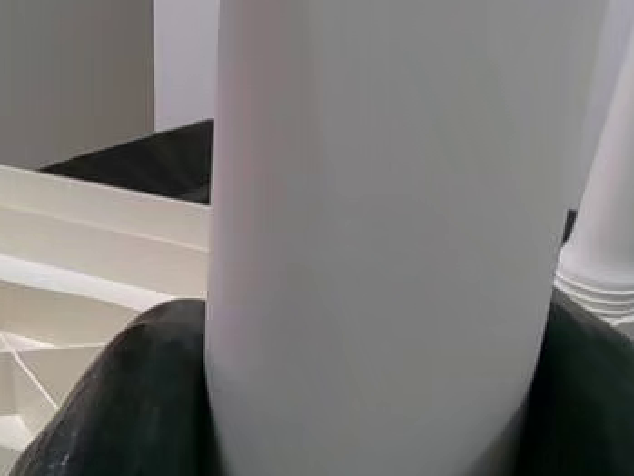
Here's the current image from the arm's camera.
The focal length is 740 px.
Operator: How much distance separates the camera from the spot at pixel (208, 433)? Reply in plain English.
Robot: The spot at pixel (208, 433) is at a depth of 73 millimetres.
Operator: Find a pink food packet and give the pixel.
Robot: I don't see any pink food packet in this image.
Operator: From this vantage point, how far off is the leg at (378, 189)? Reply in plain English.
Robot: From the lens, the leg at (378, 189) is about 60 millimetres away.
